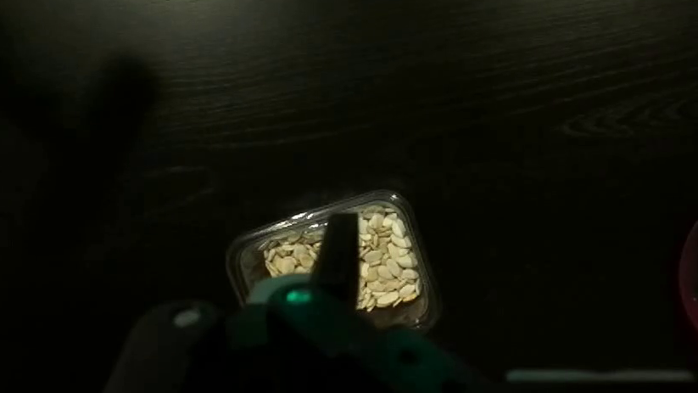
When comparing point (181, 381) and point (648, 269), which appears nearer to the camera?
point (181, 381)

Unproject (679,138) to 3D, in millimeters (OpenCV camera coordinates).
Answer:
(319, -55, 572)

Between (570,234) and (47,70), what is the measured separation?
1.866 feet

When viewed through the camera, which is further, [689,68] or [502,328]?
[502,328]

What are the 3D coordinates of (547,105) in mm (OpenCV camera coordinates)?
(194, -89, 592)

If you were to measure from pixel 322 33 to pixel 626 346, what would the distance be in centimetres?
44.1

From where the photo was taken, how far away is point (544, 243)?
2.011ft

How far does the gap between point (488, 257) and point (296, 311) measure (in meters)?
0.54

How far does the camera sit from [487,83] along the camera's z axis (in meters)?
0.60

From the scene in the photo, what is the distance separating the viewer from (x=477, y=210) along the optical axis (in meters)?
0.62

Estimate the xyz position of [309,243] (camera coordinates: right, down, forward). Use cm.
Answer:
(-3.9, 4.8, 64.8)

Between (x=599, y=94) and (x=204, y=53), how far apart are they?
1.304ft

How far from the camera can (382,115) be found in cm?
62.5

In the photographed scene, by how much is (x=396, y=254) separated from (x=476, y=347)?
0.13 metres

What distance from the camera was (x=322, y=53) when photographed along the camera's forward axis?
627 millimetres

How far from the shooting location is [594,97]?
58.2cm

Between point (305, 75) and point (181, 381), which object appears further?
point (305, 75)

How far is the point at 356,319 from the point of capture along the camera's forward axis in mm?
108

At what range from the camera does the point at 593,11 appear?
0.57 metres

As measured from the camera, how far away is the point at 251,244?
0.67 m

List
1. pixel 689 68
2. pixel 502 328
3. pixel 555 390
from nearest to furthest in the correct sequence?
pixel 555 390 → pixel 689 68 → pixel 502 328

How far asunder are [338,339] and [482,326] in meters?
0.57

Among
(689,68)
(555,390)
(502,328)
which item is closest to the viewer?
(555,390)
